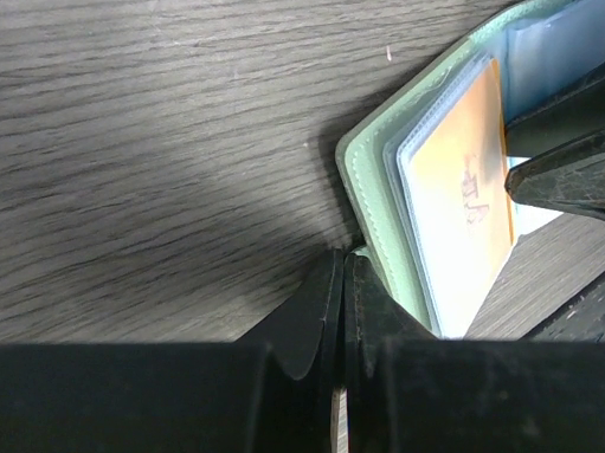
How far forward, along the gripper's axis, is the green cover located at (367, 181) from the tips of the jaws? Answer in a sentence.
To be level with the green cover located at (367, 181), the gripper must still advance 1.2 cm.
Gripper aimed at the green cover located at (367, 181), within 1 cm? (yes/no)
No.
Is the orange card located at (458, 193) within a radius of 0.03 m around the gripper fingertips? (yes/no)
No.
